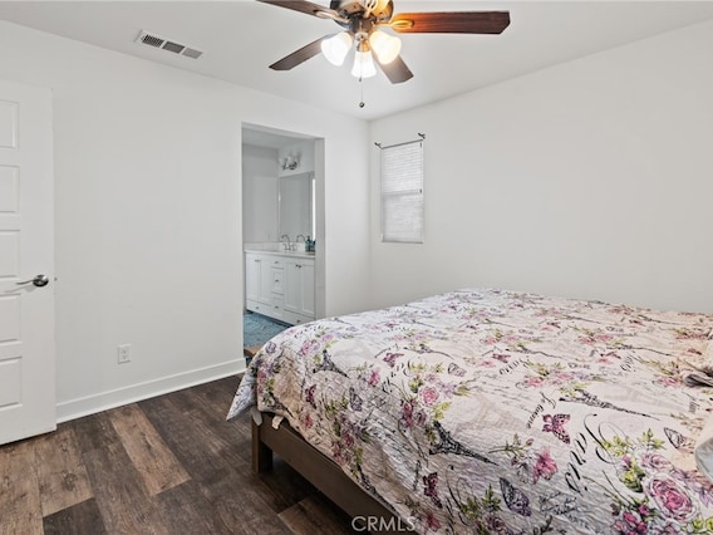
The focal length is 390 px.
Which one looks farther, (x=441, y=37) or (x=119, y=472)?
(x=441, y=37)

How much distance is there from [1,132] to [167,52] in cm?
114

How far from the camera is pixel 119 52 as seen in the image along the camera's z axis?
276 cm

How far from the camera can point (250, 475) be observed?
6.51ft

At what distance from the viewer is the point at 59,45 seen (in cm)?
255

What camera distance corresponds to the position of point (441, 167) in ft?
12.4

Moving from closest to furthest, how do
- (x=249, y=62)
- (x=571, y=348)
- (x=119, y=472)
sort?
(x=571, y=348) → (x=119, y=472) → (x=249, y=62)

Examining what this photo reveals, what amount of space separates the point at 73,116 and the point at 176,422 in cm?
213

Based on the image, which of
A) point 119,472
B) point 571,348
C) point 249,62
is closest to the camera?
point 571,348

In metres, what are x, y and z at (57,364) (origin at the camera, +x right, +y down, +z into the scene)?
(-1.99, 0.65, 2.62)

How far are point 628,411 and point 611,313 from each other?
1.40m

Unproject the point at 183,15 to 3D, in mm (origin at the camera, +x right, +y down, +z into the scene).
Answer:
(-1018, -1488, 2312)

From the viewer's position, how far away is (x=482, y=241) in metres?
3.50

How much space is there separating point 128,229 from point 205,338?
3.42 ft

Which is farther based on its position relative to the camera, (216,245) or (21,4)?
(216,245)

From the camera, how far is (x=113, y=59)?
2.75 m

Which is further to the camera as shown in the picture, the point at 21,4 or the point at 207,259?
the point at 207,259

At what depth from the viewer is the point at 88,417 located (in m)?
2.65

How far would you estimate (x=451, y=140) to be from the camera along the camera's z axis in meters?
3.69

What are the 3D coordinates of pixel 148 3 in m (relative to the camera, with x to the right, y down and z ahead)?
(-1.16, -1.48, 2.20)

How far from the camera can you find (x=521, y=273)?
3.23 m

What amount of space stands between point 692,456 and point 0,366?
3.14 meters

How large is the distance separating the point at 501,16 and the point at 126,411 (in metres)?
3.23
